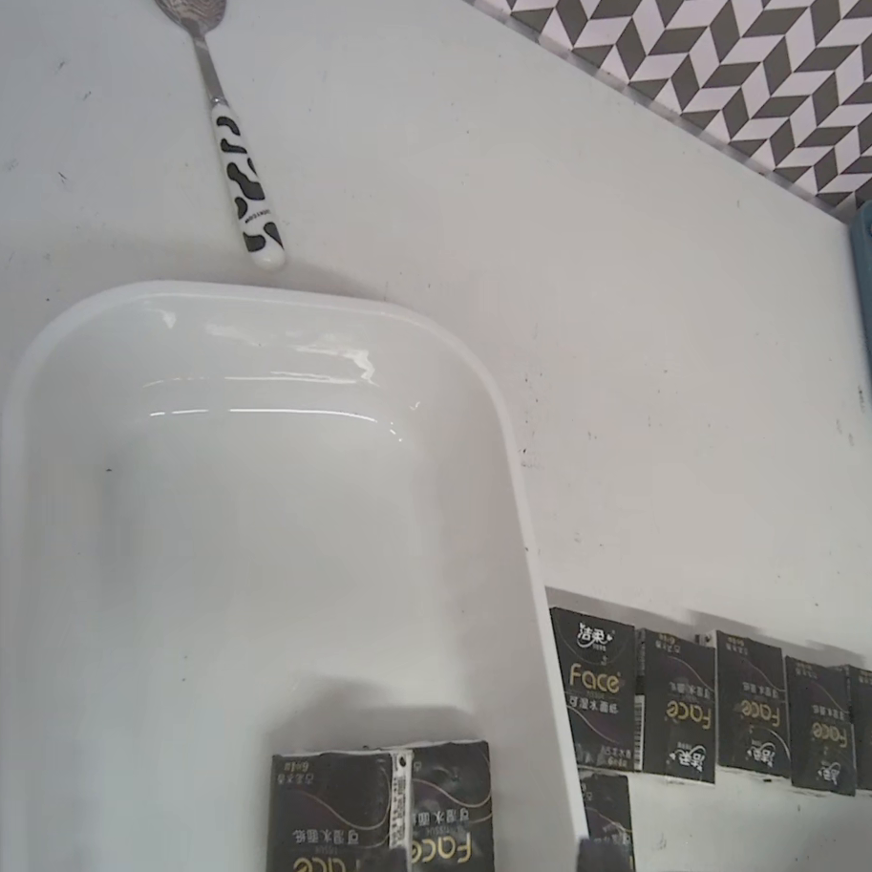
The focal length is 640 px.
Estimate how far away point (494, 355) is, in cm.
35.6
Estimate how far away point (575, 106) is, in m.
0.452
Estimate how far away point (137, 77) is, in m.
0.307
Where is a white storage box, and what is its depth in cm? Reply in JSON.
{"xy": [512, 518], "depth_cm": 25.1}
